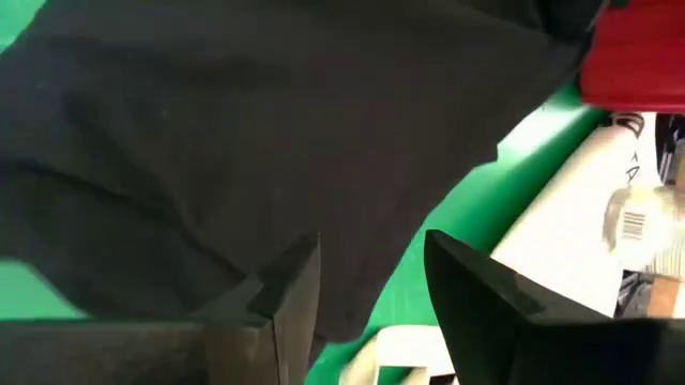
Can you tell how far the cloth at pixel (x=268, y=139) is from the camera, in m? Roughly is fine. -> 0.16 meters
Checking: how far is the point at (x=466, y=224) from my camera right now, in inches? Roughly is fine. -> 10 inches
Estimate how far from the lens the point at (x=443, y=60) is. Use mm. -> 194 millimeters
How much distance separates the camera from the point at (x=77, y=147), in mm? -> 124 millimeters
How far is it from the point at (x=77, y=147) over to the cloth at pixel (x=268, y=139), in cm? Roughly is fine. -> 7 centimeters
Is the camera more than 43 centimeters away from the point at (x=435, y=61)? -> No
